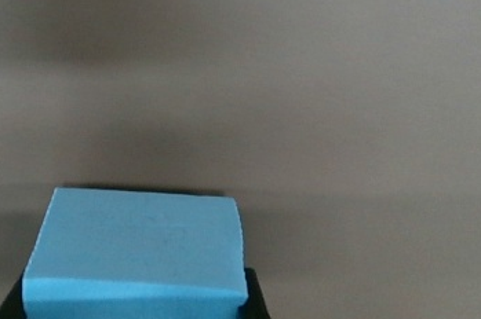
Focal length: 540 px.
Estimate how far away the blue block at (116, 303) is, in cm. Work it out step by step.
Real size ≈ 5.4 cm
Opposite edges: (23, 301), (238, 306)
Size in pixels = √((238 − 23)² + (306 − 301)²) = 215 px
Distance = focal length × real size ÷ size in pixels = 540 × 5.4 ÷ 215 = 13.6 cm
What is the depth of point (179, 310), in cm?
13.3
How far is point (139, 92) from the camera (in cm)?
18.5
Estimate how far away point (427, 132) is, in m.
0.197
